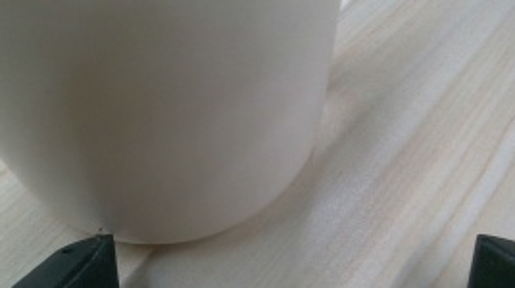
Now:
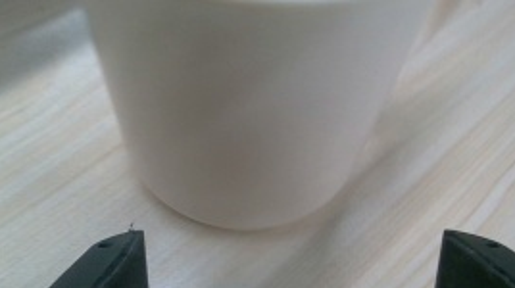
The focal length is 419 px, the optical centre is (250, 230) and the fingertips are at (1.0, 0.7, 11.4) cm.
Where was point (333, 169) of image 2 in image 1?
[288, 149]
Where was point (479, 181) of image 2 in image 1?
[483, 133]
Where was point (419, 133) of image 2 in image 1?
[398, 85]
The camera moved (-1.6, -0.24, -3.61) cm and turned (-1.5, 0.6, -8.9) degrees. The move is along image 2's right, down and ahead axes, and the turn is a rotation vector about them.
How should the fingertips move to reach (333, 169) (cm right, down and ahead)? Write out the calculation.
In image 1: (288, 149)
Lens distortion: small
With the camera's turn undone = (288, 149) rotated by (1.5, -0.6, 8.9) degrees = (297, 144)
Parallax in x = 297 - 333 = -36 px
Pixels from centre = 297 - 250 = 47 px
Depth = (focal length * move right - pixels from centre * move ahead) / parallax = (419 * (-1.6) - 47 * (-3.61)) / (-36) = (-670.4 - (-169.67)) / (-36) = -500.73 / (-36) = 13.9 cm
Right of the camera = (x - centre x) * depth / focal length = (333 - 250) * 13.9 / 419 = 2.8 cm
Down from the camera = (y - centre y) * depth / focal length = (169 - 230) * 13.9 / 419 = -2.0 cm
Offset = (right, down, depth) - fingertips = (2.8, -2.0, 13.9) - (1.0, 0.7, 11.4) = (1.8, -2.7, 2.5) cm
Would the fingertips close on that exact spot? no
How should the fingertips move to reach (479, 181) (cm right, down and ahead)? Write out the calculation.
In image 1: (483, 133)
Lens distortion: small
With the camera's turn undone = (483, 133) rotated by (1.5, -0.6, 8.9) degrees = (492, 159)
Parallax in y = 159 - 181 = -22 px
Pixels from centre = 159 - 230 = -71 px
Depth = (focal length * move down - pixels from centre * move ahead) / parallax = (419 * (-0.24) - (-71) * (-3.61)) / (-22) = (-100.56 - 256.31) / (-22) = -356.87 / (-22) = 16.2 cm
Right of the camera = (x - centre x) * depth / focal length = (479 - 250) * 16.2 / 419 = 8.9 cm
Down from the camera = (y - centre y) * depth / focal length = (181 - 230) * 16.2 / 419 = -1.9 cm
Offset = (right, down, depth) - fingertips = (8.9, -1.9, 16.2) - (1.0, 0.7, 11.4) = (7.9, -2.6, 4.8) cm
Would the fingertips close on that exact spot? no
